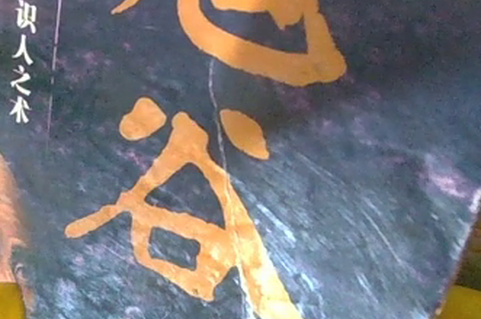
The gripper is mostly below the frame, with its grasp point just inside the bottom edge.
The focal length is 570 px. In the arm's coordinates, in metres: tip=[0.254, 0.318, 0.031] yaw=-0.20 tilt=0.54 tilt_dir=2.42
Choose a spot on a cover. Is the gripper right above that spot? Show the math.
Cover: pixel (230, 45)
Going straight down, the gripper lands at: (223, 311)
Gap right in the picture ≈ 0.004 m
Gap up in the picture ≈ 0.045 m
Picture right, in the arm's axes = (cos(yaw), sin(yaw)) = (cos(-0.20), sin(-0.20)) = (0.980, -0.199)
Picture up, in the arm's axes = (-sin(yaw), cos(yaw)) = (0.199, 0.980)
Move = gap right · picture right + gap up · picture up = 0.004 · (0.980, -0.199) + 0.045 · (0.199, 0.980) = (0.013, 0.043) m
Goal = tip + move = (0.254, 0.318) + (0.013, 0.043) = (0.267, 0.361) m
Distance to move = √(0.013² + 0.043²) = 0.045 m
Lined up (within 0.02 m)? 0.045 ≥ 0.02, so no
